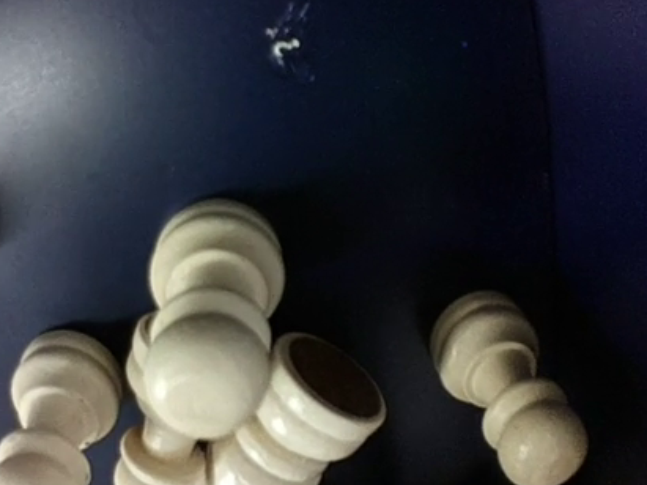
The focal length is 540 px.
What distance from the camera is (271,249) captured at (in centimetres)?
6.0

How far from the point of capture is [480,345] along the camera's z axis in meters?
0.067

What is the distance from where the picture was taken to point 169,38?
0.054 meters

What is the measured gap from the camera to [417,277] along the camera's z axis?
7.2 cm

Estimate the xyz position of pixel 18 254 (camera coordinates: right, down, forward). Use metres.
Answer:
(-0.039, 0.001, 0.061)

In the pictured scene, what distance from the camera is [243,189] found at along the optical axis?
6.3 cm

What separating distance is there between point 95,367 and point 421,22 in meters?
0.058

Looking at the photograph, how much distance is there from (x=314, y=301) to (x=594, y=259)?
3.7 centimetres

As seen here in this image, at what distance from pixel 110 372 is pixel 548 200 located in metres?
0.063

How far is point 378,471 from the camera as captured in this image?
0.287 ft

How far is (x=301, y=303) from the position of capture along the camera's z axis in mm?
71

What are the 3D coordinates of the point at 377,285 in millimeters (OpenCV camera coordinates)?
(7, 6, 72)

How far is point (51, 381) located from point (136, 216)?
0.023 metres

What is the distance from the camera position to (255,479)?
6.3 cm

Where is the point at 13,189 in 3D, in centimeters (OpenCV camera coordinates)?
(-3.7, -0.7, 5.8)

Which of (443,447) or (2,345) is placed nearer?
(2,345)

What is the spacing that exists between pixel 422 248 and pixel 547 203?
0.019 m

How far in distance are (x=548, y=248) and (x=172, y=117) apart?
2.09 inches

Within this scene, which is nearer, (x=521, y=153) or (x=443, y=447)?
(x=521, y=153)

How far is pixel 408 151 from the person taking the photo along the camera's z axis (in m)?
0.064

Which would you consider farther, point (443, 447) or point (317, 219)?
point (443, 447)
